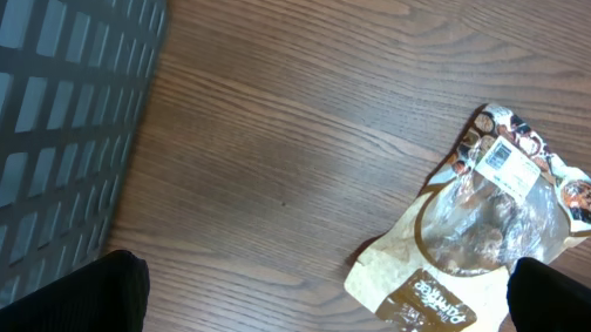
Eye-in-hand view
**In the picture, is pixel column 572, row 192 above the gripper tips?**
yep

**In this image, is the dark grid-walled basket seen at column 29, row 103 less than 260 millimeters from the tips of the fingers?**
yep

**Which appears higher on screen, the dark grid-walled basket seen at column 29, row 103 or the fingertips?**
the dark grid-walled basket seen at column 29, row 103

